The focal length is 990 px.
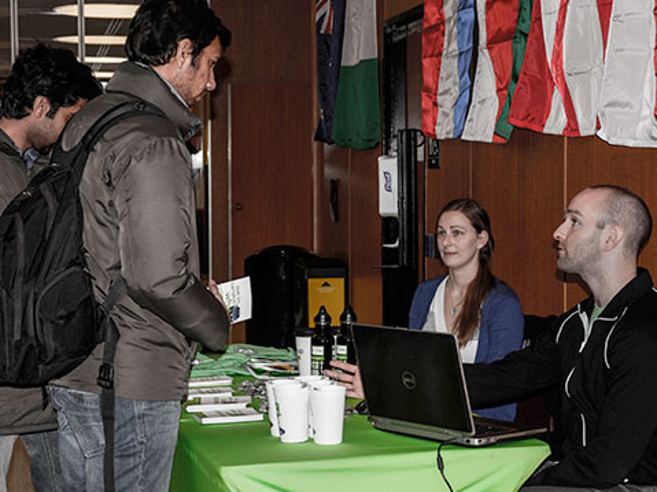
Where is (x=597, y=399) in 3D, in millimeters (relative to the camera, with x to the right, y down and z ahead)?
(712, 407, 2624)

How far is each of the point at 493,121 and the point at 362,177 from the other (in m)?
2.70

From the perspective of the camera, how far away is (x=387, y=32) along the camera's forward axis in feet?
20.9

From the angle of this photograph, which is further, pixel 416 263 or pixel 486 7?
pixel 416 263

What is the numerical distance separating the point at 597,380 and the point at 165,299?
124 cm

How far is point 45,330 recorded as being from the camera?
2.10m

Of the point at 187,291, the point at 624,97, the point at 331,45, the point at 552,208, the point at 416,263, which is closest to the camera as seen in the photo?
the point at 187,291

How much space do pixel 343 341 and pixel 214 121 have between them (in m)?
6.34

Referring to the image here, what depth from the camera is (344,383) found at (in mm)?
2751

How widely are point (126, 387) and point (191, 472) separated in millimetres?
441

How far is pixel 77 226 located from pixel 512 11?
2.70 meters

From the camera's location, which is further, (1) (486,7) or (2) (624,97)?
(1) (486,7)

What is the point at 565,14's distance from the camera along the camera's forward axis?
3.79m

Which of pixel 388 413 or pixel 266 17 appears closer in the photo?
pixel 388 413

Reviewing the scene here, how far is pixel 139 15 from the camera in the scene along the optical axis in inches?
88.8

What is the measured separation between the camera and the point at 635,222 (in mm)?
2753

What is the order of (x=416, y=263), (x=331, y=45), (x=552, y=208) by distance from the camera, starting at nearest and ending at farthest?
(x=552, y=208) → (x=416, y=263) → (x=331, y=45)

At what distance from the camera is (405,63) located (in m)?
6.17

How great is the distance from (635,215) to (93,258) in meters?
1.50

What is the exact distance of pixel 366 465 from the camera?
212 cm

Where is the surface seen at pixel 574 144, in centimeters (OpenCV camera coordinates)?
(98, -40, 396)

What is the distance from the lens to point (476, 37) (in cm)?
466

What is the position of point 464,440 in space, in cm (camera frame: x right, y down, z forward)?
(31, 44, 223)
